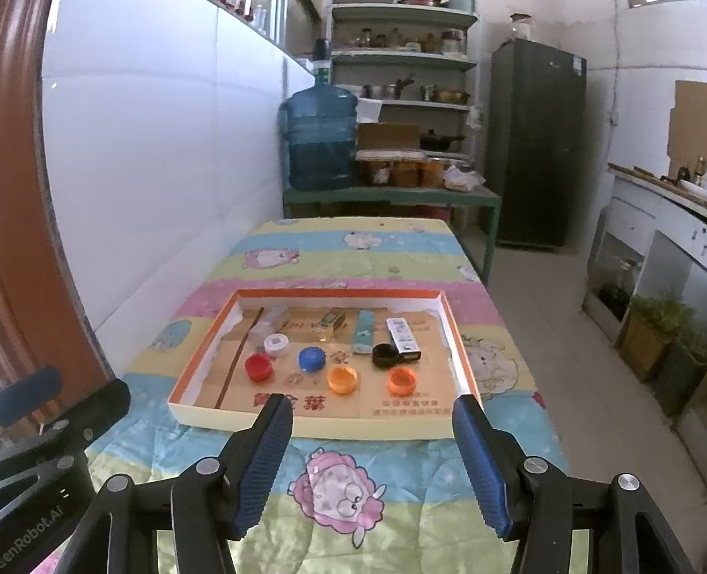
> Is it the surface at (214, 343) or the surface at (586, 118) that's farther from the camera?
the surface at (586, 118)
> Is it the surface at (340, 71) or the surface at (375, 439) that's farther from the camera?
the surface at (340, 71)
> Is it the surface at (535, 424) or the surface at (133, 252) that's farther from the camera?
the surface at (133, 252)
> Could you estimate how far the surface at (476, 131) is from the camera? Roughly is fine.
78 inches
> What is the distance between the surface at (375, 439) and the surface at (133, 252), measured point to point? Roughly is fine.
15 inches
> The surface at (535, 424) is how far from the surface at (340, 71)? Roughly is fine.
99 inches
